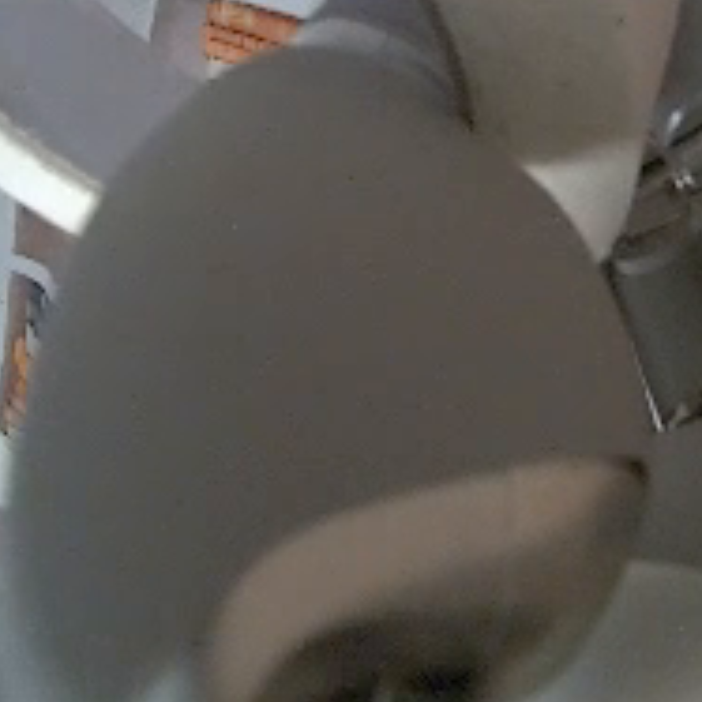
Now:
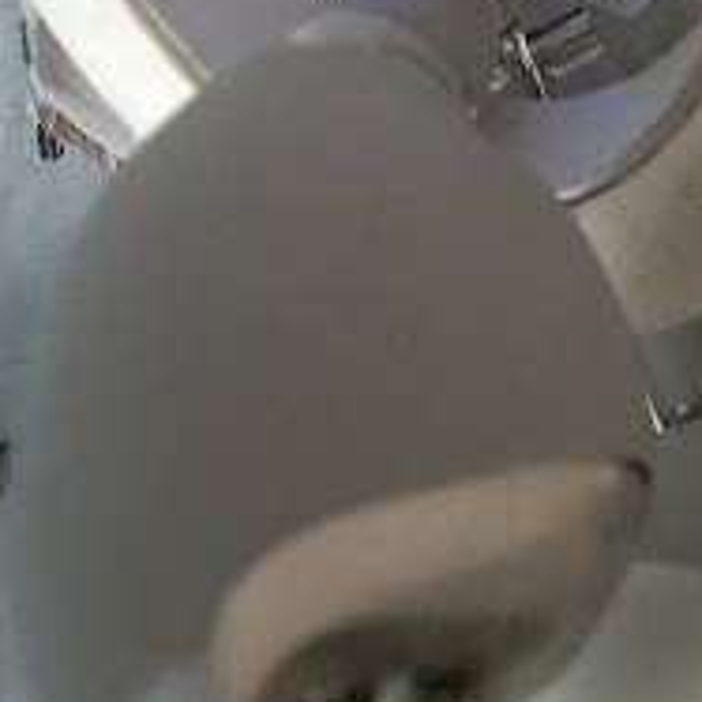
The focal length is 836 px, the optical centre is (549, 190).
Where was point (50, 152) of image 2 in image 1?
out of view
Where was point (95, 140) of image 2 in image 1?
out of view
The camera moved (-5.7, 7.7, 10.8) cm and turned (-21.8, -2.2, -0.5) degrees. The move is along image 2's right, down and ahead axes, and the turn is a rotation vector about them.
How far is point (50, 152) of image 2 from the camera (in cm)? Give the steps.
Same point in image 1: out of view, so can't triangulate
Depth by eye ≈ 92.8 cm
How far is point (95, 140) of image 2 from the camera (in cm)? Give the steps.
Same point in image 1: out of view, so can't triangulate
Depth by eye ≈ 85.6 cm
